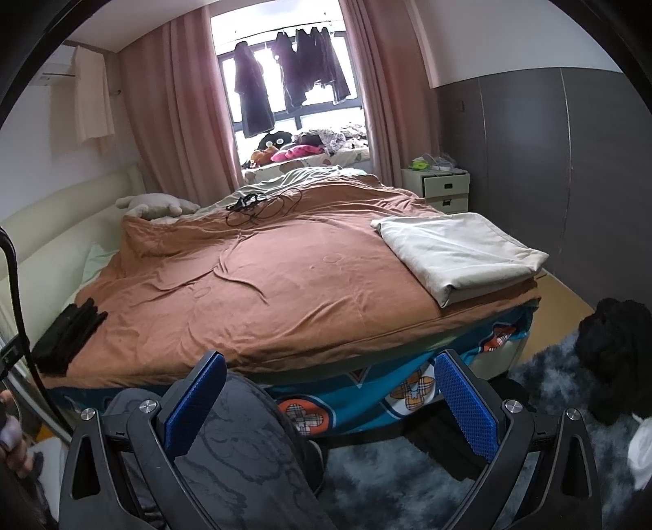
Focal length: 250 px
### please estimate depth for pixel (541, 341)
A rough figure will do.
I'd estimate 29 inches.

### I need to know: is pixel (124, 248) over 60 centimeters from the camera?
yes

